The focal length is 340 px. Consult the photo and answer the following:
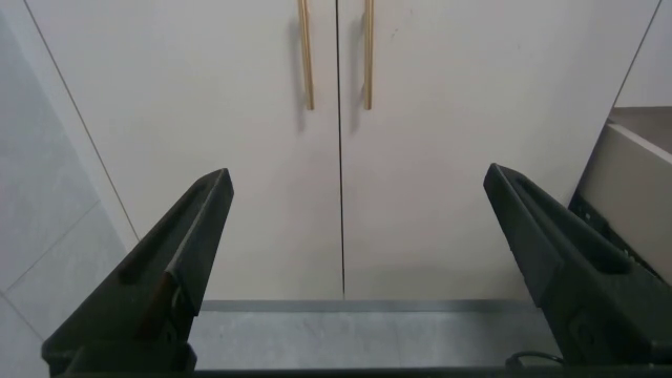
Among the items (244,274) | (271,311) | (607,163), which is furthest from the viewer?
(271,311)

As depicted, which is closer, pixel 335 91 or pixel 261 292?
pixel 335 91

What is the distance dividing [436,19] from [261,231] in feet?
1.476

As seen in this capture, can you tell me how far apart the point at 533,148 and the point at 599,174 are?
0.416ft

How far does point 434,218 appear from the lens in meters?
0.624

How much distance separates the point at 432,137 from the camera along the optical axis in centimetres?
53.2

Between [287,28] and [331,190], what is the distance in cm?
26.2

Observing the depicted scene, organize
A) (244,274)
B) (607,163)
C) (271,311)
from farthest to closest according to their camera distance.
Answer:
(271,311) → (244,274) → (607,163)

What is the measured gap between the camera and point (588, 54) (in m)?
0.460

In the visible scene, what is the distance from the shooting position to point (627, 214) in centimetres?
50.3

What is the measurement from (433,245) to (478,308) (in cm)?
28.0

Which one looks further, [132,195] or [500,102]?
[132,195]

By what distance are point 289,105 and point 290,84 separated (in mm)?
31

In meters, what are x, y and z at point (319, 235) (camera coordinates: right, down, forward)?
(-0.033, 0.081, 0.651)

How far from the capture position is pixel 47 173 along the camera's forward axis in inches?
20.03

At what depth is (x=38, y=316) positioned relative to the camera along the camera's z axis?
49.9cm

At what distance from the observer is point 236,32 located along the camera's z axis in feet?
1.470

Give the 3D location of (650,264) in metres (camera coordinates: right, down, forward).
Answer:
(0.437, 0.099, 0.473)

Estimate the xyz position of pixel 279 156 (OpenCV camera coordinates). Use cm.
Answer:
(-9.2, -5.8, 55.5)

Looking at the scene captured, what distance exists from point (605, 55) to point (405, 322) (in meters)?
0.638

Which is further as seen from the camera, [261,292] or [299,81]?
[261,292]

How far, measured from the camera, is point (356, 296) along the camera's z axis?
0.751 m

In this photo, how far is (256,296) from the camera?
75.1cm
